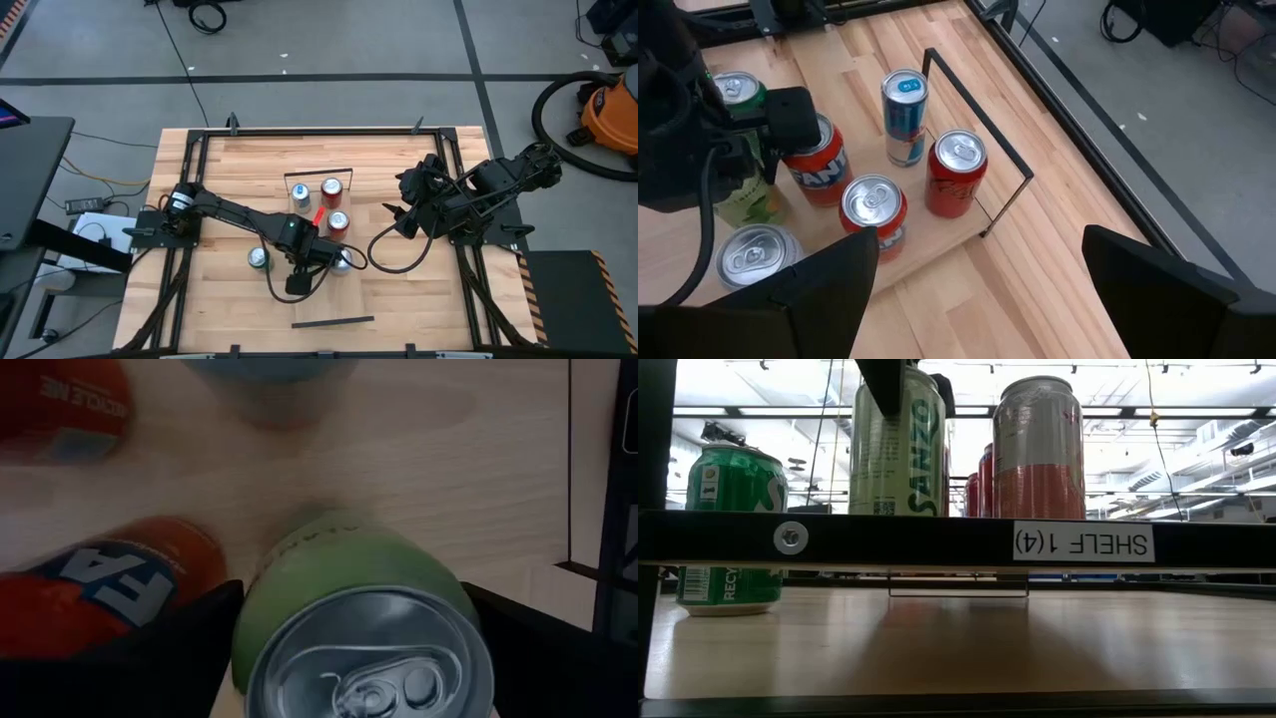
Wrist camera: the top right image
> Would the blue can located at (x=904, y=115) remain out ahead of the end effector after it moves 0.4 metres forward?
No.
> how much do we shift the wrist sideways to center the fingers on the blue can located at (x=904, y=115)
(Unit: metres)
0.068 left
